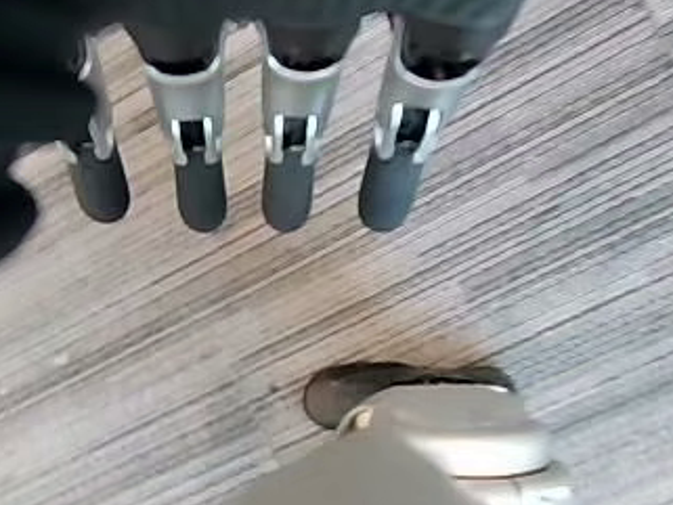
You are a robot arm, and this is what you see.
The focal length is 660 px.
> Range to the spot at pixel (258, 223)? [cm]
57.4 centimetres.
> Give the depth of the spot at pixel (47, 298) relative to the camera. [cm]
56.6 centimetres.
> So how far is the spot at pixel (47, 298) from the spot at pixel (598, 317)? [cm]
47.0 centimetres.
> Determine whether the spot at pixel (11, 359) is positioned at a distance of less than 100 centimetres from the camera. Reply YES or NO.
YES.
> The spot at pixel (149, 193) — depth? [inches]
22.4 inches.
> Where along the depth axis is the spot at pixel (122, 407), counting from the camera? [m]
0.569 metres.
